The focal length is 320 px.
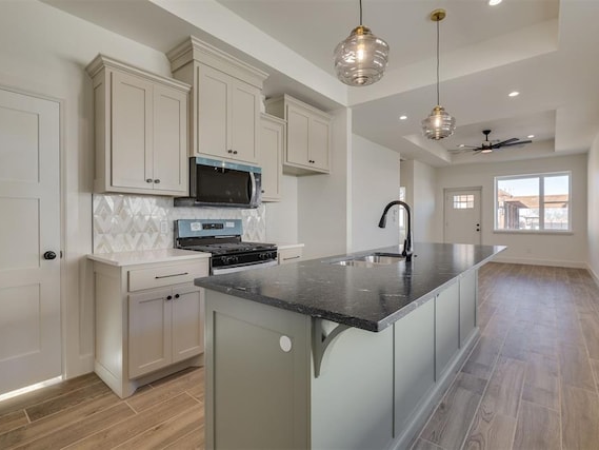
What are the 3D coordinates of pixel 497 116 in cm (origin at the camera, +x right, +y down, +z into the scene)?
(280, -153, 436)

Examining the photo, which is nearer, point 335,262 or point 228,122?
point 335,262

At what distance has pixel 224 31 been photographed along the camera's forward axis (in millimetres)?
2711

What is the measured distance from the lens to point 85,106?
2.50m

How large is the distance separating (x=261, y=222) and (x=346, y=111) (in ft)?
6.18

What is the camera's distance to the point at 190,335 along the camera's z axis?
244cm

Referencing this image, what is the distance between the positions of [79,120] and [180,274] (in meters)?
1.40

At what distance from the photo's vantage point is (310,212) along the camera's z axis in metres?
4.37

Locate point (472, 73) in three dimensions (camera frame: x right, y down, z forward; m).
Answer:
(1.75, -1.54, 3.14)

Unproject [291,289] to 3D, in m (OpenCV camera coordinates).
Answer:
(-0.03, 0.25, 1.22)

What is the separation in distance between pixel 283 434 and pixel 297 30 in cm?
322

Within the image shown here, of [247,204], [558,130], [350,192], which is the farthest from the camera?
[558,130]

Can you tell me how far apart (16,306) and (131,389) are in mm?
952

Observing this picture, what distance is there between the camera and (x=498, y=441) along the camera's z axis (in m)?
1.64

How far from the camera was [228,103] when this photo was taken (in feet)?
9.69

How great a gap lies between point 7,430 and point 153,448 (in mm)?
892

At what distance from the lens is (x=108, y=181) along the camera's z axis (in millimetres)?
2348

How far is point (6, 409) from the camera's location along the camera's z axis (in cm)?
204

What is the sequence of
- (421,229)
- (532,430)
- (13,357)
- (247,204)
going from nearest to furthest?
(532,430) → (13,357) → (247,204) → (421,229)

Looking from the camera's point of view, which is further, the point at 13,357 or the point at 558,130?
the point at 558,130

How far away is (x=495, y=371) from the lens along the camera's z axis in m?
2.39

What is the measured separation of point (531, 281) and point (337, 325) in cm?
608
